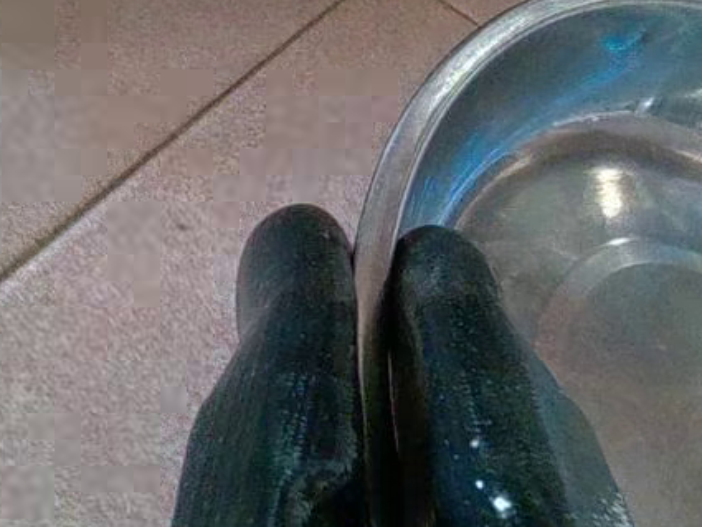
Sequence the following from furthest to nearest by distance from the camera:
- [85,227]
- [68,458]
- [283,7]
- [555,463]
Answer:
[283,7] → [85,227] → [68,458] → [555,463]

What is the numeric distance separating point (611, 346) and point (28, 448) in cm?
11.4

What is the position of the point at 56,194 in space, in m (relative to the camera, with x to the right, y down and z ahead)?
(-0.062, -0.015, 0.138)

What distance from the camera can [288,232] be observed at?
88 millimetres

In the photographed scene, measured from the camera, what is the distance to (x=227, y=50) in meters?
0.174

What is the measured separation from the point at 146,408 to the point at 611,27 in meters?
0.119

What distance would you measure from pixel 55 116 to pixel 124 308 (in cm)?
5.1

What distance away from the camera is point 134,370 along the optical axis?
0.125 meters

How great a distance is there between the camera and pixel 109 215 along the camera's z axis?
13.9 cm

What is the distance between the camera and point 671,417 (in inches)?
5.57

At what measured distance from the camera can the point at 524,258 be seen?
14.3cm

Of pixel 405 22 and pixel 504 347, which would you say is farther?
pixel 405 22

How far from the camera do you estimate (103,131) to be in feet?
0.490

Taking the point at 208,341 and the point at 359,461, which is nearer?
the point at 359,461

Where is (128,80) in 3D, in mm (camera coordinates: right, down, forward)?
(-55, -45, 159)

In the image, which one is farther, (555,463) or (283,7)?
(283,7)

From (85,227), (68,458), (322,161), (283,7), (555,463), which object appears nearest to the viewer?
(555,463)

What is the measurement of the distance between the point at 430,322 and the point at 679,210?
114 mm

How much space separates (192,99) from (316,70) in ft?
0.119

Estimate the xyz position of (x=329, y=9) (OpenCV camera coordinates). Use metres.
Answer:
(-0.007, -0.076, 0.195)

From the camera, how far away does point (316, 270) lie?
80 mm

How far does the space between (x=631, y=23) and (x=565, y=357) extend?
0.232 ft

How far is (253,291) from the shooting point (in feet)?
0.271
